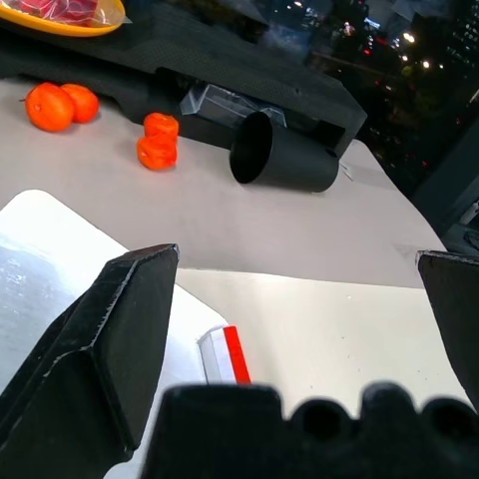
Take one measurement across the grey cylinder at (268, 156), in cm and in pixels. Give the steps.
Actual size ~ 12.2 cm
Endpoints: (234, 138), (327, 188)
Apparent size = sqrt((327 - 234)**2 + (188 - 138)**2) = 106 px
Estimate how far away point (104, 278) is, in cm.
7.2
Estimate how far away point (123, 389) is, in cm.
6.5
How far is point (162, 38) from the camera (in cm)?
34.9
